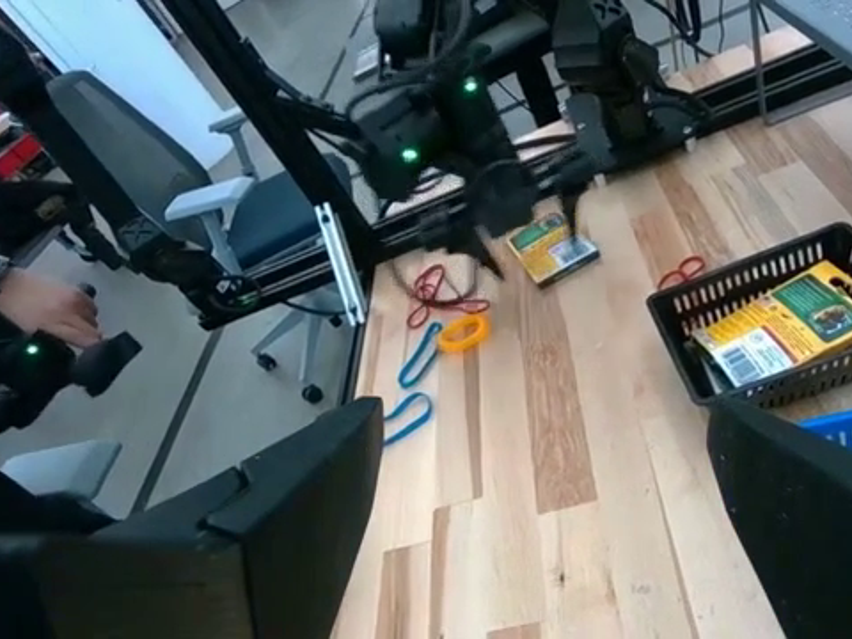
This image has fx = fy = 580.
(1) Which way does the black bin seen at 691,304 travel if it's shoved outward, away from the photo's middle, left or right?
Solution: right
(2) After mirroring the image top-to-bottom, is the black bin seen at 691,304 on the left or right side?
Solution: right
